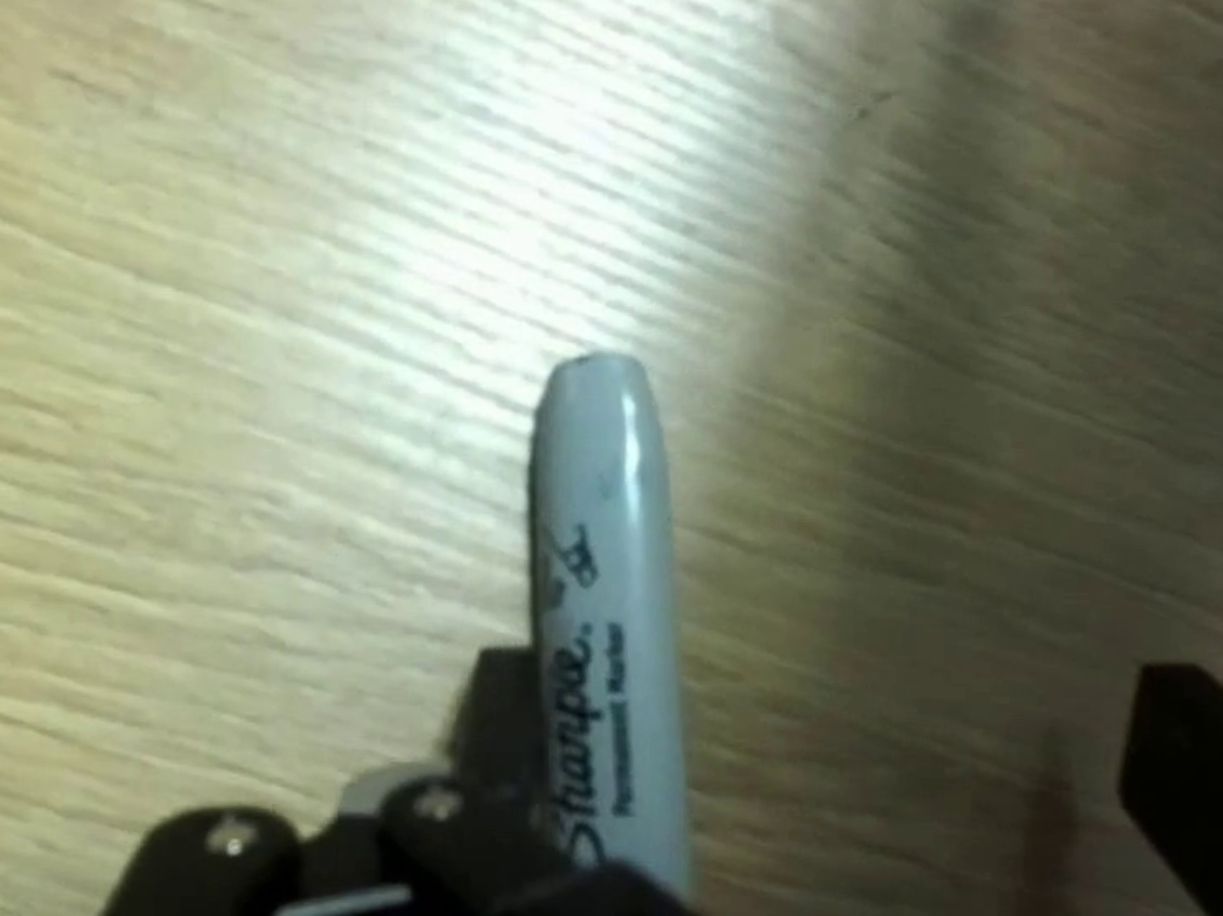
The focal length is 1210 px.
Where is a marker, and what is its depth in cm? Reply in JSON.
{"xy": [600, 475], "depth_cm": 16.9}
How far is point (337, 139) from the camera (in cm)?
18.0
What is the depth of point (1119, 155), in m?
0.196
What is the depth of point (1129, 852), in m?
0.189
